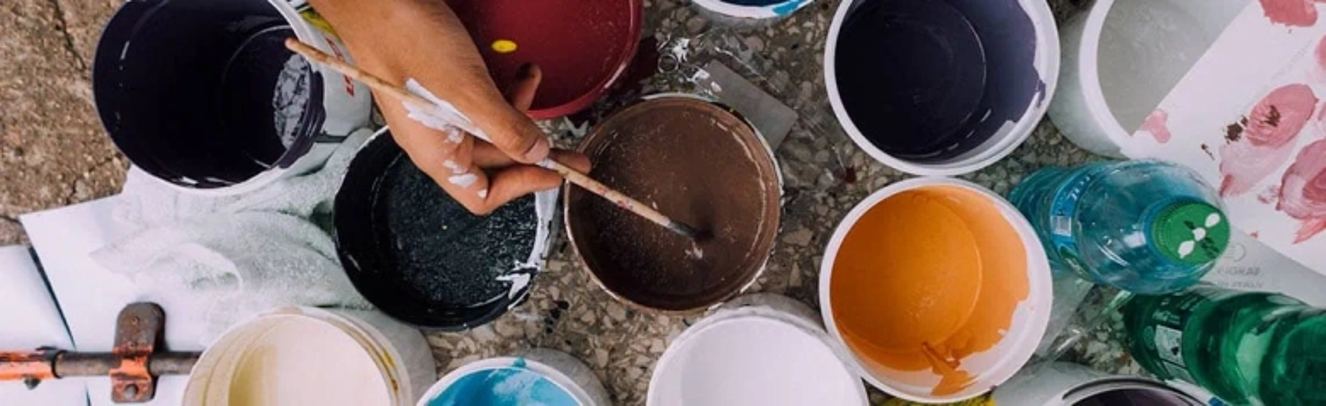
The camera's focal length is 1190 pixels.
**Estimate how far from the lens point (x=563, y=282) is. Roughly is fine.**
~726 mm

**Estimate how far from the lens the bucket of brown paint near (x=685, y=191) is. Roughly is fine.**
~678 mm

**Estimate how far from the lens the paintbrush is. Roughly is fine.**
~557 mm

